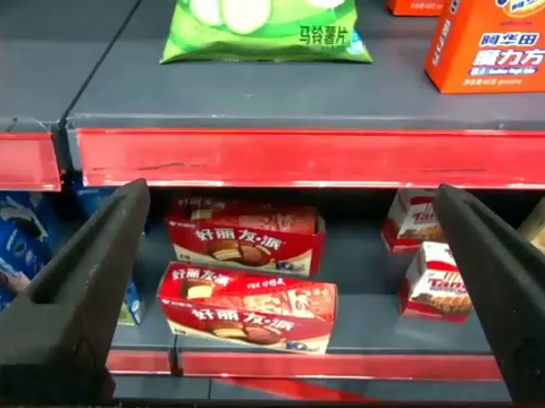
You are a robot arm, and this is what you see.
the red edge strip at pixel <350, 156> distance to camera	10 inches
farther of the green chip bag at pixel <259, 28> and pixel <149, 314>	pixel <149, 314>
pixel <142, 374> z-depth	24 inches
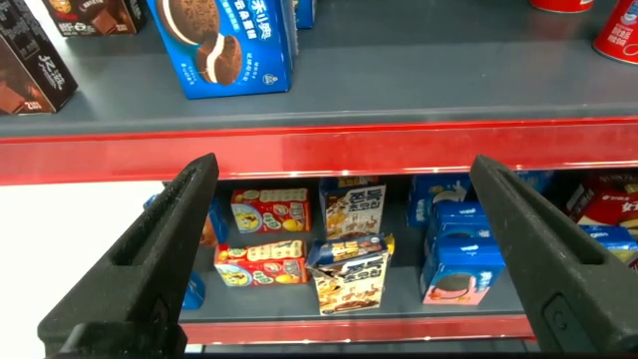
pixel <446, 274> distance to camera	19 inches
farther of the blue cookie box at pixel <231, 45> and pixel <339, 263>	pixel <339, 263>
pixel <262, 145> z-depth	10 inches
